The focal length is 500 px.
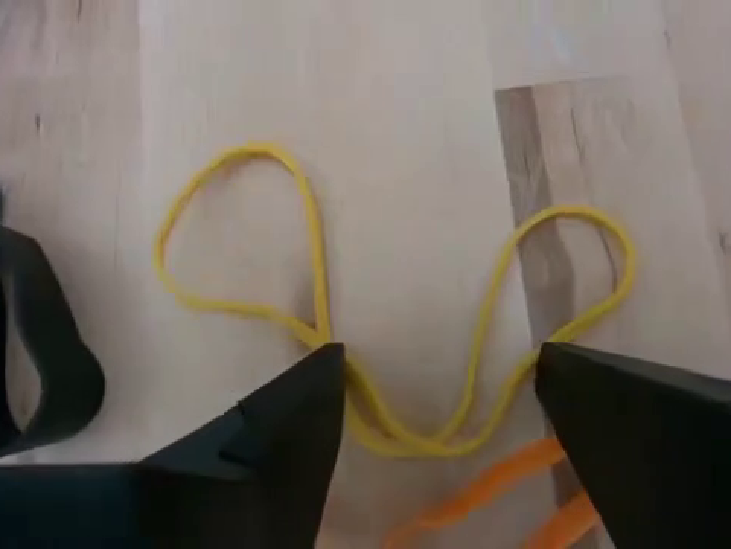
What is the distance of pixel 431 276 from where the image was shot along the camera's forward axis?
0.103 m

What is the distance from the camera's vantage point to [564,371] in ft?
0.303

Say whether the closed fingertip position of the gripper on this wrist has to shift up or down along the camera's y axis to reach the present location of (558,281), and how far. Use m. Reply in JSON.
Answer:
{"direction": "up", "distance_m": 0.018}

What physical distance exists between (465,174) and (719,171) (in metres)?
0.053

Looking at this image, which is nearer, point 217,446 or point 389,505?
point 217,446

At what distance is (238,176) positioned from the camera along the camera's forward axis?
0.112 m

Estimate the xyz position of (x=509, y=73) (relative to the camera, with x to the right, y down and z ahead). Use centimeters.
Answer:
(3.2, -4.5, 10.8)

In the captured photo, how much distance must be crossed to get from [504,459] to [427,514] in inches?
0.74

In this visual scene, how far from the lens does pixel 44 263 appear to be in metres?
0.114

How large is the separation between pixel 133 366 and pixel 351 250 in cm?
5.3

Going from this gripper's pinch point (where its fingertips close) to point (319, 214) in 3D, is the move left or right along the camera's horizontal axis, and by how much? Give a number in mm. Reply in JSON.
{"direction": "left", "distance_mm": 28}

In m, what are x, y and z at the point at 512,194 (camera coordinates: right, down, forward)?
(0.032, -0.017, 0.104)

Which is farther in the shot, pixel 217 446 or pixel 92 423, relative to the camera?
pixel 92 423

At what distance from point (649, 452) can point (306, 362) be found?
0.188 ft

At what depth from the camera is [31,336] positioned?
0.102 metres

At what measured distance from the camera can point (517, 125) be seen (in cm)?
10.6

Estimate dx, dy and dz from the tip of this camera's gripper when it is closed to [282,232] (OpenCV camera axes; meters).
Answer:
(-0.036, -0.028, 0.001)

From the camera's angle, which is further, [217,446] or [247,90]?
[247,90]

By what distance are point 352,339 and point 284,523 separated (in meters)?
0.043

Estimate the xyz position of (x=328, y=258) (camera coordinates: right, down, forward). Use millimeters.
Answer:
(-8, -3, 107)

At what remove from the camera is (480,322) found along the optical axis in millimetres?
100

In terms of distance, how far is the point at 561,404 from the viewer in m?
0.094

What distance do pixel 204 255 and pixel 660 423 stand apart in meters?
0.092

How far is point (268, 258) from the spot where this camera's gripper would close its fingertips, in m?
0.045

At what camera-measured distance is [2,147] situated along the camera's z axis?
12.1cm
